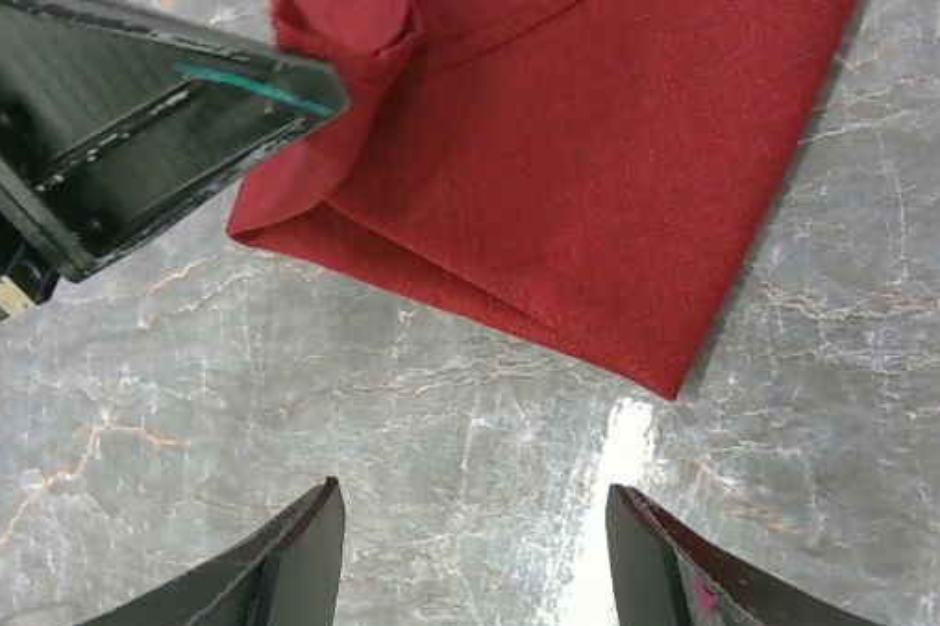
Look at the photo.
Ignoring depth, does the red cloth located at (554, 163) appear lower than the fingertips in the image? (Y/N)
N
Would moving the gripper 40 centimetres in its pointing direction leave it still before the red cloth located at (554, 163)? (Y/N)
N
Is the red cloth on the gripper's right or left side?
right
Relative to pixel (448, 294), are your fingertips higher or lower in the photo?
lower
